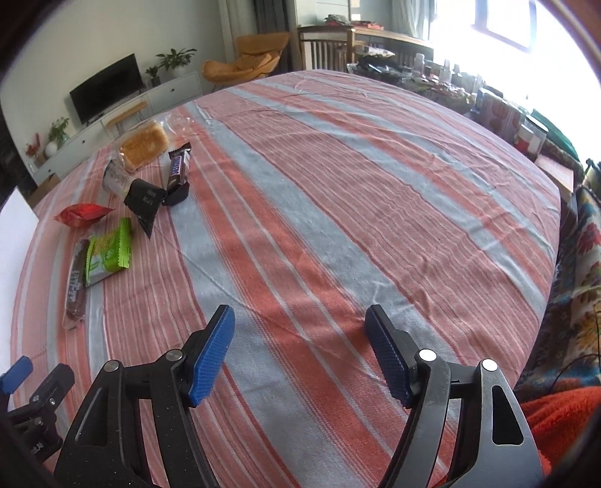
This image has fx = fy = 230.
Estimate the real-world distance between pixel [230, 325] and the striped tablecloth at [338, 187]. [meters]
0.135 meters.
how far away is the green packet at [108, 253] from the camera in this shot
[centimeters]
15.1 centimeters.
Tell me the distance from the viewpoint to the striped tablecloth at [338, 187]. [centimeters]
18.6 centimeters.
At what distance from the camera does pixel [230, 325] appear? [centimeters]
11.2 centimeters.
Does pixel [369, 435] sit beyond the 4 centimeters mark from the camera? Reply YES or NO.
YES.
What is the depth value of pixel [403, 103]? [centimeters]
32.6 centimeters.
